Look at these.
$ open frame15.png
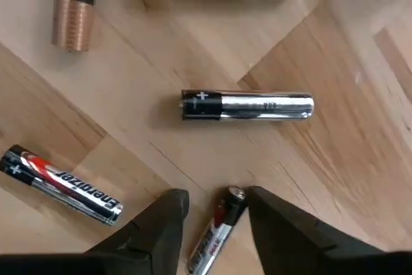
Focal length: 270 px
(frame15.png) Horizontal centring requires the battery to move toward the right.
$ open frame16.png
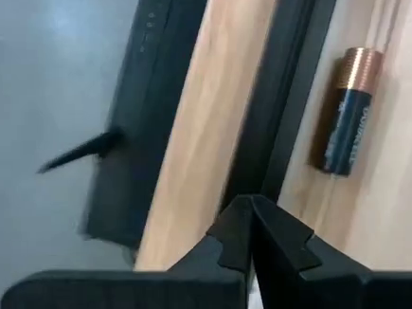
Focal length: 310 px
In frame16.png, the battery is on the right.
